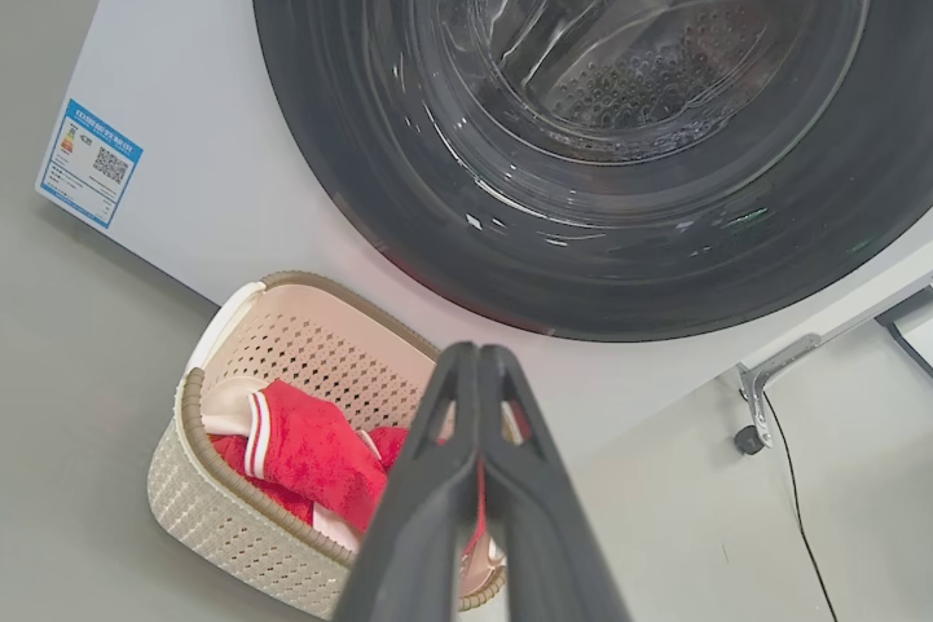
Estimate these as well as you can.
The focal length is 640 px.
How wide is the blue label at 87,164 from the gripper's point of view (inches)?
Approx. 2.6in.
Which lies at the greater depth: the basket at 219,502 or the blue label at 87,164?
The blue label.
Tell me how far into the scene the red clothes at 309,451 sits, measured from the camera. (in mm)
Approx. 446mm.
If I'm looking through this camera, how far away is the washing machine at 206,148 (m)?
Approx. 0.475m.
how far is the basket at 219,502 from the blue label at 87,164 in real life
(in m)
Approx. 0.294m.
